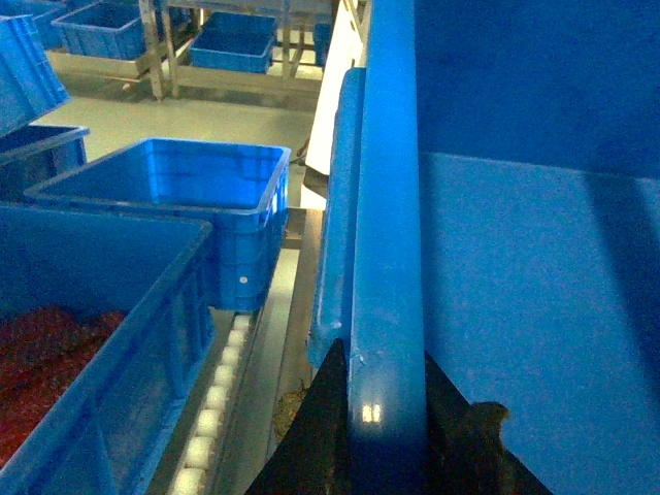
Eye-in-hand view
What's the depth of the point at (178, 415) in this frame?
448 millimeters.
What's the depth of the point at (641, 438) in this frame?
242 millimeters.
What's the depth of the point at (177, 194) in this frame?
932 millimeters.
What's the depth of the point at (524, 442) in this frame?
233 millimeters.
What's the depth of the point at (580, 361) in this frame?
263 millimeters.
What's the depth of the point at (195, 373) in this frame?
496 millimeters.
